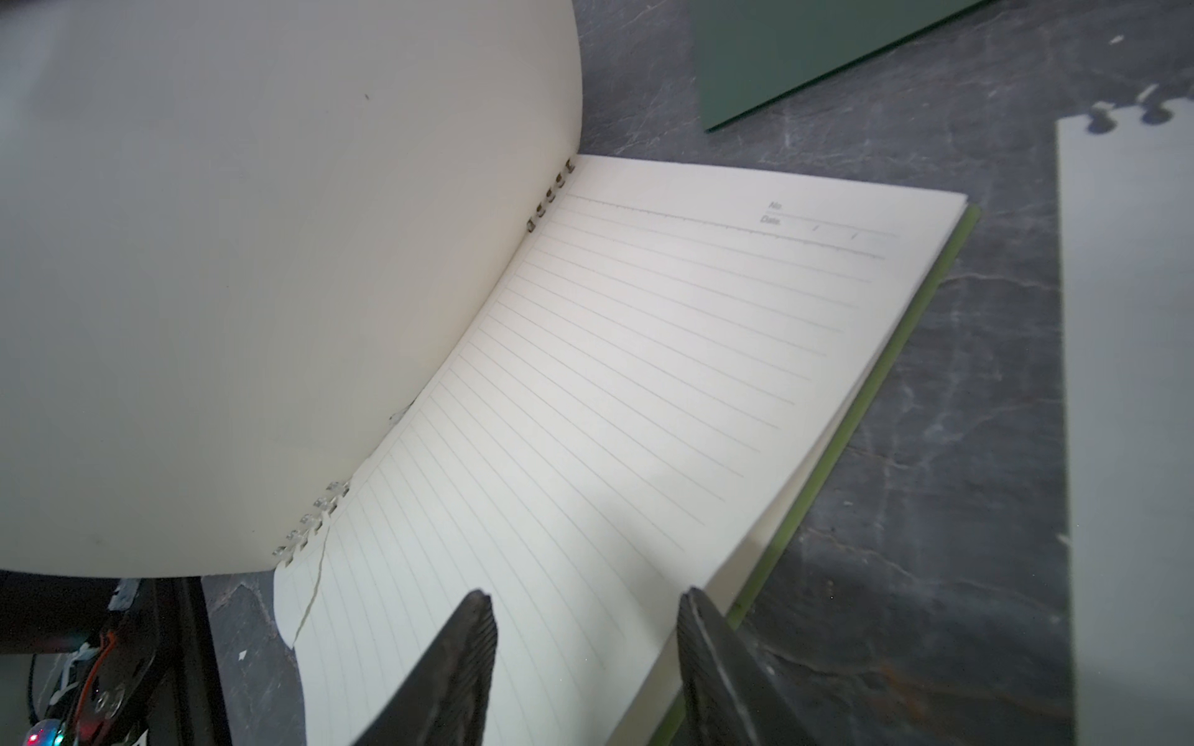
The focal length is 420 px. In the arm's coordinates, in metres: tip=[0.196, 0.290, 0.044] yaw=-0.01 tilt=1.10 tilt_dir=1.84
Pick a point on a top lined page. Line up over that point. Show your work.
Top lined page: pixel (690, 314)
Going straight down, the gripper lands at: (647, 620)
Gap right in the image ≈ 0.027 m
Gap up in the image ≈ 0.091 m
Image right, in the arm's axes = (cos(yaw), sin(yaw)) = (cos(-0.01), sin(-0.01)) = (1.000, -0.010)
Image up, in the arm's axes = (-sin(yaw), cos(yaw)) = (0.010, 1.000)
Move = gap right × image right + gap up × image up = 0.027 × (1.000, -0.010) + 0.091 × (0.010, 1.000) = (0.028, 0.091) m
Target = tip + move = (0.196, 0.290) + (0.028, 0.091) = (0.224, 0.381) m
Distance to move = √(0.028² + 0.091²) = 0.095 m
Lined up before the move (within 0.02 m)? 0.095 ≥ 0.02, so no
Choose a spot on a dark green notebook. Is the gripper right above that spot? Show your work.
Dark green notebook: pixel (768, 45)
Going straight down, the gripper lands at: (647, 620)
Gap right in the image ≈ 0.083 m
Gap up in the image ≈ 0.216 m
Image right, in the arm's axes = (cos(yaw), sin(yaw)) = (cos(-0.01), sin(-0.01)) = (1.000, -0.010)
Image up, in the arm's axes = (-sin(yaw), cos(yaw)) = (0.010, 1.000)
Move = gap right × image right + gap up × image up = 0.083 × (1.000, -0.010) + 0.216 × (0.010, 1.000) = (0.085, 0.215) m
Target = tip + move = (0.196, 0.290) + (0.085, 0.215) = (0.281, 0.505) m
Distance to move = √(0.085² + 0.215²) = 0.231 m
Lined up (within 0.02 m)? 0.231 ≥ 0.02, so no
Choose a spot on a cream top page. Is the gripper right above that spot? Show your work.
Cream top page: pixel (280, 172)
Going straight down, the gripper lands at: (647, 620)
Gap right in the image ≈ -0.072 m
Gap up in the image ≈ 0.112 m
Image right, in the arm's axes = (cos(yaw), sin(yaw)) = (cos(-0.01), sin(-0.01)) = (1.000, -0.010)
Image up, in the arm's axes = (-sin(yaw), cos(yaw)) = (0.010, 1.000)
Move = gap right × image right + gap up × image up = -0.072 × (1.000, -0.010) + 0.112 × (0.010, 1.000) = (-0.071, 0.113) m
Target = tip + move = (0.196, 0.290) + (-0.071, 0.113) = (0.125, 0.403) m
Distance to move = √((-0.071)² + 0.113²) = 0.133 m
Lined up (within 0.02 m)? 0.133 ≥ 0.02, so no
